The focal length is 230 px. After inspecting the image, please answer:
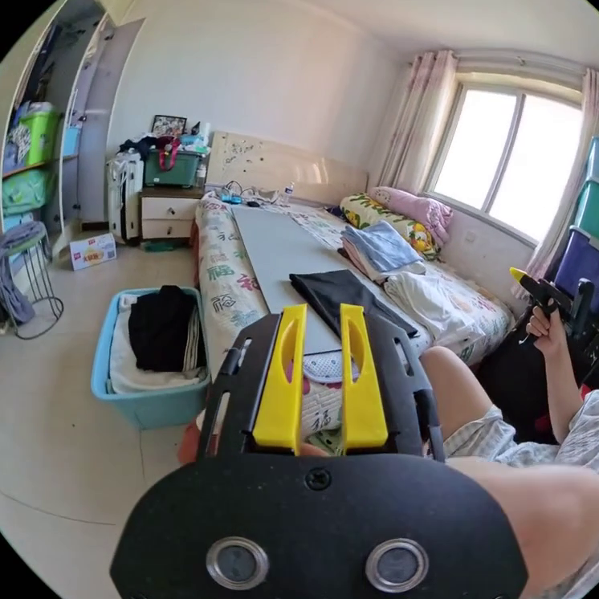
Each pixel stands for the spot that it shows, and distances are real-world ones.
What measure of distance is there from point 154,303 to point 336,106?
3.191 metres

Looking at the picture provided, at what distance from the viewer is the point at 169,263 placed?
1.906m

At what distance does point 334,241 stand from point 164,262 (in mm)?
1558

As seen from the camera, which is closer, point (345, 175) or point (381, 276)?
point (381, 276)

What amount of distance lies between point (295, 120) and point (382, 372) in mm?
3230

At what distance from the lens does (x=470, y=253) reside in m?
1.905

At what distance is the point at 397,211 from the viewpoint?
2.146m

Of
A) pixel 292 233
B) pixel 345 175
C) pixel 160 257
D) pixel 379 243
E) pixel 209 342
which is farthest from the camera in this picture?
pixel 345 175

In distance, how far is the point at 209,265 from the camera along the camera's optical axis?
95.6cm

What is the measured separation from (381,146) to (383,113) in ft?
1.919

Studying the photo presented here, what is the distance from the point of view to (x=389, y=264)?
114.7cm

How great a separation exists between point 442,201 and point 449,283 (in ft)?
4.499

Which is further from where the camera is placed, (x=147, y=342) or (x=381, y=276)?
(x=381, y=276)

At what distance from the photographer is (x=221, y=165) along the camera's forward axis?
91.58 inches

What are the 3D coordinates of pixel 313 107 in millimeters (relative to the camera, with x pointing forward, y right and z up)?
(2295, 113, 2488)

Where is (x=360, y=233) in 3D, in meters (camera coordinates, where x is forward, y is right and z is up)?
(1.306, 0.365, 0.406)

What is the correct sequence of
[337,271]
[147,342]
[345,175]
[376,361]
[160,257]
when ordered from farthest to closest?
[345,175] > [160,257] > [337,271] > [147,342] > [376,361]

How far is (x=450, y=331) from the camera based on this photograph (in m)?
0.800

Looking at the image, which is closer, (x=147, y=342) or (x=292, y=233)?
(x=147, y=342)

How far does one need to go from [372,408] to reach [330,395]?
50.4cm

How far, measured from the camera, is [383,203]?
229.7cm

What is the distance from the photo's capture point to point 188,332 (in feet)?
2.960

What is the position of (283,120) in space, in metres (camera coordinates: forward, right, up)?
(2.306, -0.251, 2.221)
